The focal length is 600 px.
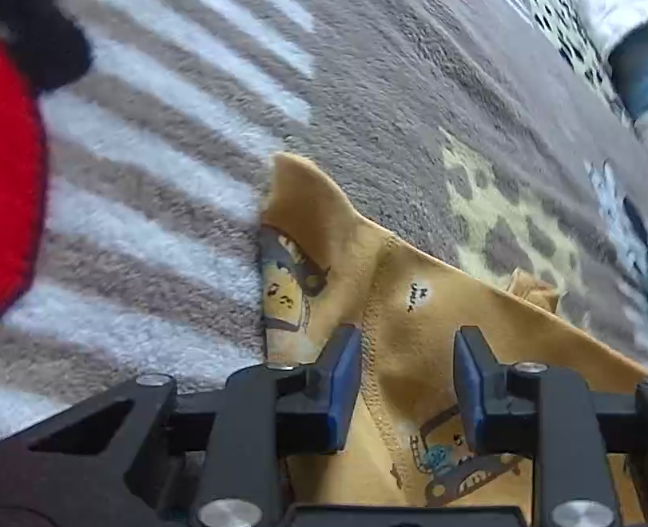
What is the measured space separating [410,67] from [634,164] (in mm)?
493

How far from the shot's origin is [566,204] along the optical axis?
37.0cm

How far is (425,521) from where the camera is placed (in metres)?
0.07

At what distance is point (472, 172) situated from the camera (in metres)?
0.28

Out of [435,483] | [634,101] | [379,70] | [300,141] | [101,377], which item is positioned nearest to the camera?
[101,377]

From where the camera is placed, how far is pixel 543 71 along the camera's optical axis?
0.48 metres

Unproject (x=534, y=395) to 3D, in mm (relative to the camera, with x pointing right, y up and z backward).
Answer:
(37, -24, -100)

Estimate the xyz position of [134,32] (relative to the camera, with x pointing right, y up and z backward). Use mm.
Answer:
(-54, 62, -150)

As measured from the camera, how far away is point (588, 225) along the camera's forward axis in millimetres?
393

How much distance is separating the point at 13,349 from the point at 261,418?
0.166 feet

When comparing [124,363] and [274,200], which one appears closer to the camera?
[124,363]

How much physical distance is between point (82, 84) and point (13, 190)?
0.04 metres

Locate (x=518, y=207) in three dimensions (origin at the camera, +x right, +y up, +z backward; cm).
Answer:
(10.5, 3.0, -31.1)

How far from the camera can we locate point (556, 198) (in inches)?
14.11

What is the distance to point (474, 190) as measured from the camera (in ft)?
0.90

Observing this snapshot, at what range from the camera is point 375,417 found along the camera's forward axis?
0.16 m

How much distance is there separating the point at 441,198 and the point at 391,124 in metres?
0.04

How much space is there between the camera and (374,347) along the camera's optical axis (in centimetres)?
17.3

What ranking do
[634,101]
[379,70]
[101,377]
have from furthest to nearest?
[634,101]
[379,70]
[101,377]

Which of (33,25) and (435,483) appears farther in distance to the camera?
(435,483)

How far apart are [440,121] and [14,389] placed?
0.752 ft

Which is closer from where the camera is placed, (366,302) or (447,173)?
(366,302)

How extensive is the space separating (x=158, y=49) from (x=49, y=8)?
0.04m
